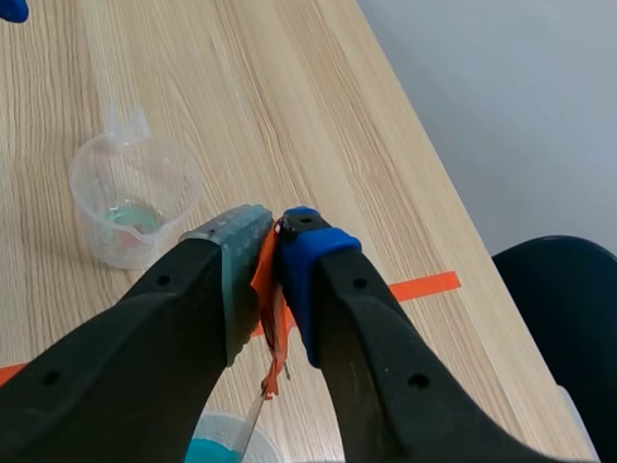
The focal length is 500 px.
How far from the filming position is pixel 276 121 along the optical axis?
567 millimetres

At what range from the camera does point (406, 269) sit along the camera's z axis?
530 millimetres

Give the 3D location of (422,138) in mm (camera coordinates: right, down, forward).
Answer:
(150, -123, 645)

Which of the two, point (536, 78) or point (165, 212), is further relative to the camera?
point (536, 78)

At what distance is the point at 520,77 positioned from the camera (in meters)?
0.928

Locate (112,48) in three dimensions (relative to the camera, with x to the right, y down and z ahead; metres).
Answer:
(-0.212, -0.199, 0.533)

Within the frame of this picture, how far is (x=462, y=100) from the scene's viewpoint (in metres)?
1.005

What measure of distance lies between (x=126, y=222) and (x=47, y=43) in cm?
22.4

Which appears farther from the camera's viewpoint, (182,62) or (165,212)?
(182,62)

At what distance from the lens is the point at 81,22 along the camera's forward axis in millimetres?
536

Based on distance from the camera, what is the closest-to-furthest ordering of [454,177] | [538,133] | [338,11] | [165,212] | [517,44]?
[165,212]
[338,11]
[517,44]
[538,133]
[454,177]

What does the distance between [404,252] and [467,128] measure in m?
0.623

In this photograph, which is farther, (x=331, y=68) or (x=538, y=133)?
(x=538, y=133)

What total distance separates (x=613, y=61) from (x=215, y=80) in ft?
2.398

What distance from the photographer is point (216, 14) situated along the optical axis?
61.8 centimetres

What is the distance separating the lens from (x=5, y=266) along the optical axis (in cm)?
39.0

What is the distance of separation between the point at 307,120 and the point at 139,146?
0.240 meters

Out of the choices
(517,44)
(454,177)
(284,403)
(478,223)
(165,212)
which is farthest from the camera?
(478,223)

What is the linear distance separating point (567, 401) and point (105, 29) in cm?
65.3

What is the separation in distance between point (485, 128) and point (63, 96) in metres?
0.842

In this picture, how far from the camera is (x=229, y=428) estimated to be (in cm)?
39.1

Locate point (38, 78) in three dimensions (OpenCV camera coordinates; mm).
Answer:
(-264, -150, 482)

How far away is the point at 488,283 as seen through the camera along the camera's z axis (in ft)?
1.847
